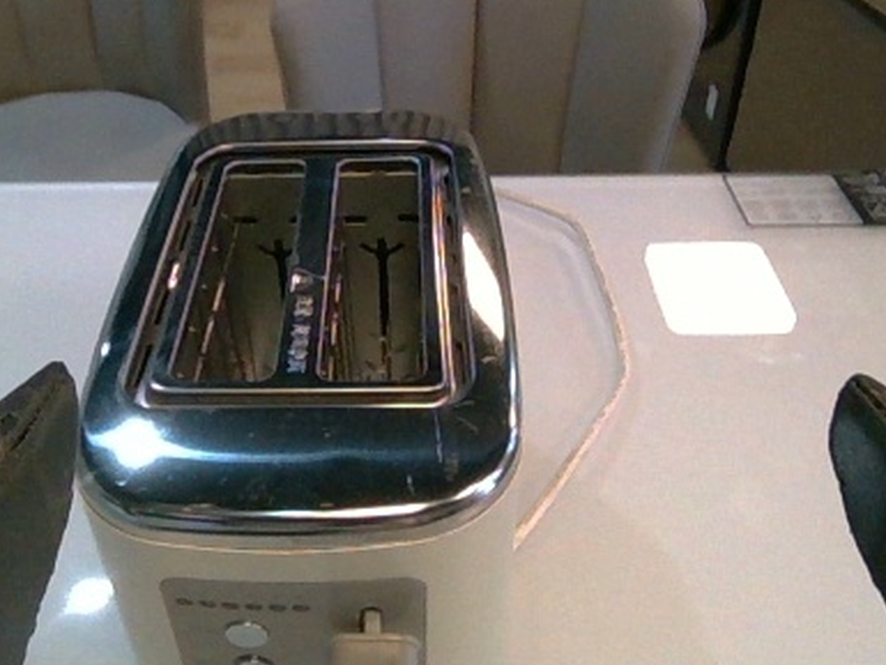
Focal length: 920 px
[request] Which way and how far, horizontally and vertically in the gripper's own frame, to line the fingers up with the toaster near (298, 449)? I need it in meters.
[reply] 0.033 left and 0.141 down
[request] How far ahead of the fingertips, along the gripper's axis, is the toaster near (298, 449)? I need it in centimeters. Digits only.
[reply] 13.2
